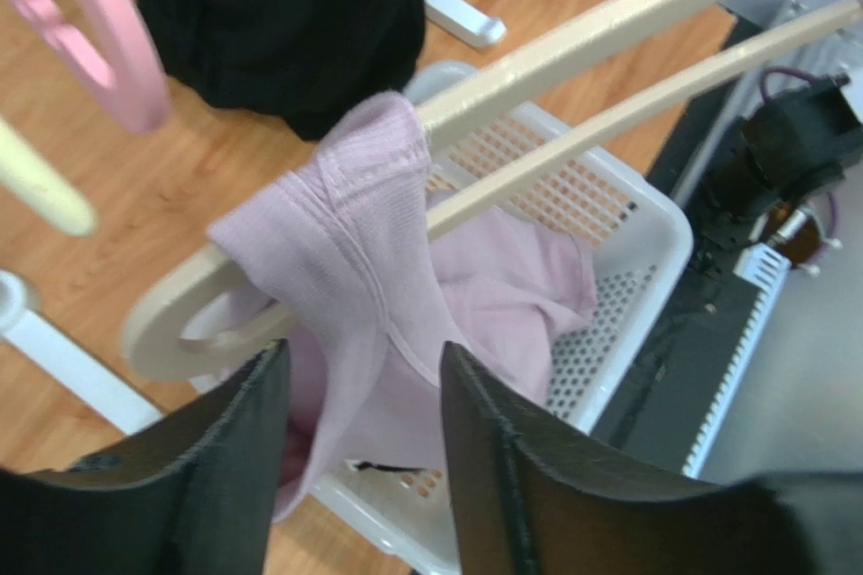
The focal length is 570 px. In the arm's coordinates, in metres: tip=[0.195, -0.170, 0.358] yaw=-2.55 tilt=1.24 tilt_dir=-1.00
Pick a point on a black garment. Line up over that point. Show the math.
Black garment: pixel (287, 37)
Spot straight below the gripper: (341, 457)
Offset right in the picture ≈ -0.052 m
Offset up in the picture ≈ 0.293 m
Picture right, in the arm's axes = (cos(yaw), sin(yaw)) = (cos(-2.55), sin(-2.55)) = (-0.830, -0.558)
Picture up, in the arm's axes = (-sin(yaw), cos(yaw)) = (0.558, -0.830)
Move = offset right × picture right + offset up × picture up = -0.052 × (-0.830, -0.558) + 0.293 × (0.558, -0.830) = (0.207, -0.214) m
Goal = tip + move = (0.195, -0.170) + (0.207, -0.214) = (0.402, -0.384) m
Length of the move = √(0.207² + (-0.214)²) = 0.298 m
Lined up already (within 0.02 m)? 0.298 ≥ 0.02, so no
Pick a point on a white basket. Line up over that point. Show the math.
White basket: pixel (592, 199)
Spot straight below the gripper: (341, 457)
Offset right in the picture ≈ 0.214 m
Offset up in the picture ≈ 0.218 m
Picture right, in the arm's axes = (cos(yaw), sin(yaw)) = (cos(-2.55), sin(-2.55)) = (-0.830, -0.558)
Picture up, in the arm's axes = (-sin(yaw), cos(yaw)) = (0.558, -0.830)
Move = offset right × picture right + offset up × picture up = 0.214 × (-0.830, -0.558) + 0.218 × (0.558, -0.830) = (-0.056, -0.300) m
Goal = tip + move = (0.195, -0.170) + (-0.056, -0.300) = (0.139, -0.470) m
Length of the move = √((-0.056)² + (-0.300)²) = 0.305 m
Lined up already (within 0.02 m)? 0.305 ≥ 0.02, so no
